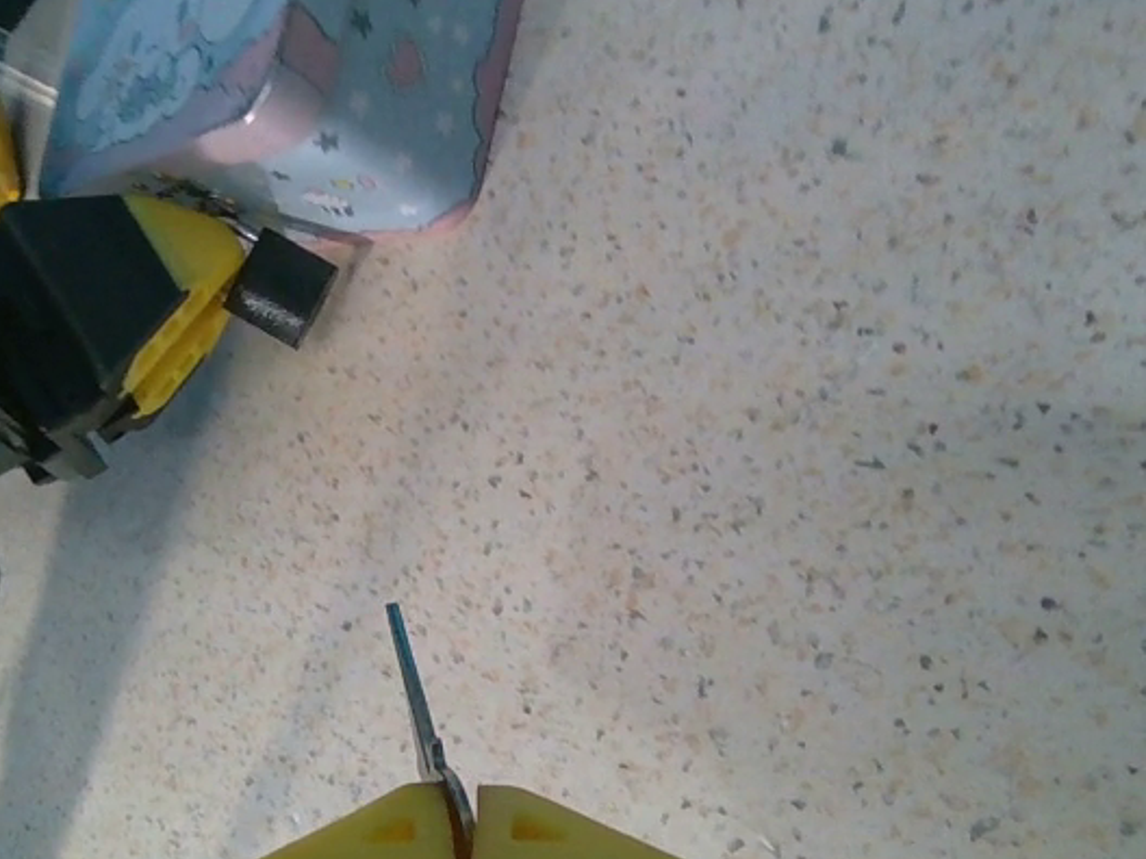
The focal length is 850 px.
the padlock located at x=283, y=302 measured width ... 2.9cm
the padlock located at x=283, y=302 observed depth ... 28.1cm
